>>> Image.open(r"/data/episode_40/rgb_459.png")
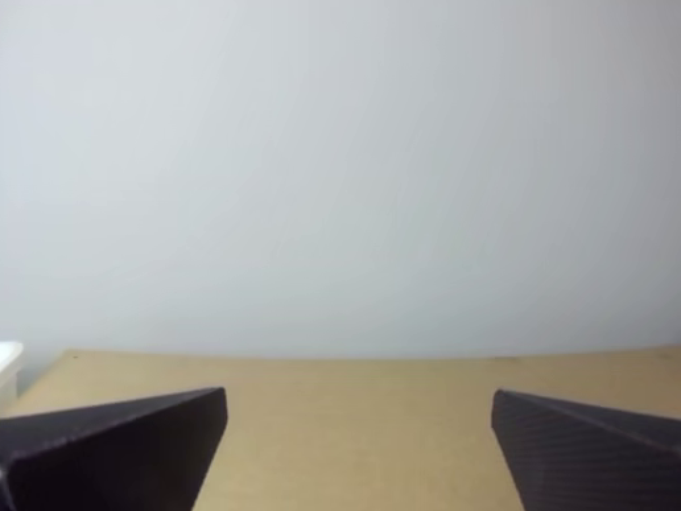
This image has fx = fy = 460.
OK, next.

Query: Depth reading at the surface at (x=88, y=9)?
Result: 0.578 m.
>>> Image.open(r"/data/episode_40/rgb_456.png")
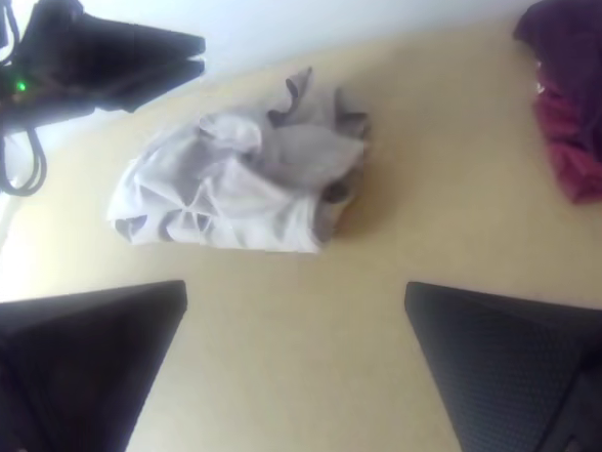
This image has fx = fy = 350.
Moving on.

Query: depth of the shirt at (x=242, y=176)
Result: 0.287 m.
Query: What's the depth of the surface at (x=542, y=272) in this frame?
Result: 0.220 m.
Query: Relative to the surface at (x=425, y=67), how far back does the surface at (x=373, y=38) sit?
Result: 0.157 m.
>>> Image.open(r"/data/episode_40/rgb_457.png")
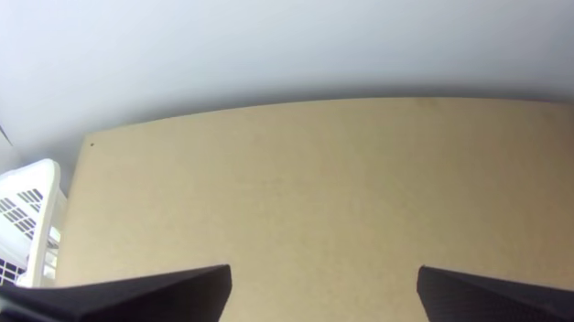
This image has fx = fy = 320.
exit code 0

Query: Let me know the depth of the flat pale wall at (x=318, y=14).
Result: 0.495 m.
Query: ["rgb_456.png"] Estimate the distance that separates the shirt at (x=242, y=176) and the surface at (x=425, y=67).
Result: 0.258 m.
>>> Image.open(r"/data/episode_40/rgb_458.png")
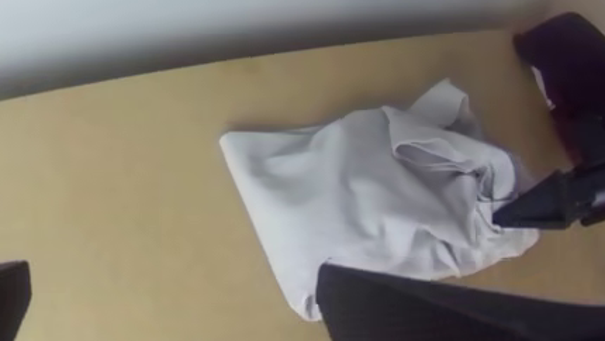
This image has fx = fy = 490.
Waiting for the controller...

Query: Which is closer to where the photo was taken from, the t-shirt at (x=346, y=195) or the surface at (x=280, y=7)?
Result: The t-shirt at (x=346, y=195).
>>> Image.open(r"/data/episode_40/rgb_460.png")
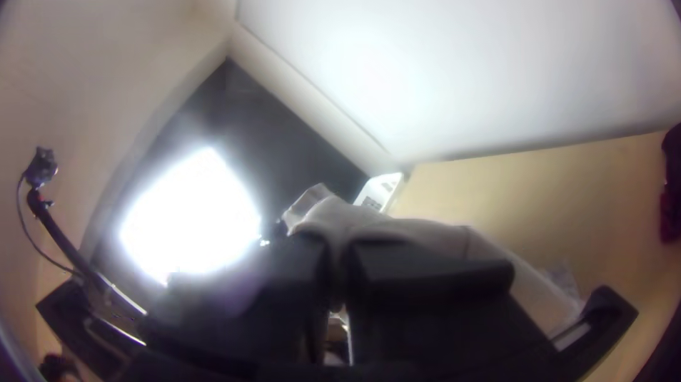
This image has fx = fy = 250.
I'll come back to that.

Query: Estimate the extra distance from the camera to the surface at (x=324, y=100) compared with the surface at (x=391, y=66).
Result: 0.563 m.
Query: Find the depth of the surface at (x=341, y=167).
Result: 1.999 m.
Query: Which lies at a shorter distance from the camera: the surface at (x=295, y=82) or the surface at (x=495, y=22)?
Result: The surface at (x=495, y=22).
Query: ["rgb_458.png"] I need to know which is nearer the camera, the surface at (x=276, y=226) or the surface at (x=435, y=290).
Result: The surface at (x=435, y=290).
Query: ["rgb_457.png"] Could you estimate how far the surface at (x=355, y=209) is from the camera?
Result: 0.380 m.
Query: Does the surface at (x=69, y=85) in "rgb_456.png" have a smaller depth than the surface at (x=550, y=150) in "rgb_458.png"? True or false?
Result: True.
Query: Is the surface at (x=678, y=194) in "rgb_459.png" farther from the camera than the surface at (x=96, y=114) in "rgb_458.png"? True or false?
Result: True.
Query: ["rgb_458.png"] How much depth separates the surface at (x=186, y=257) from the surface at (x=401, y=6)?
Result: 0.370 m.
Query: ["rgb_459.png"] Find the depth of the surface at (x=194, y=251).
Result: 0.646 m.
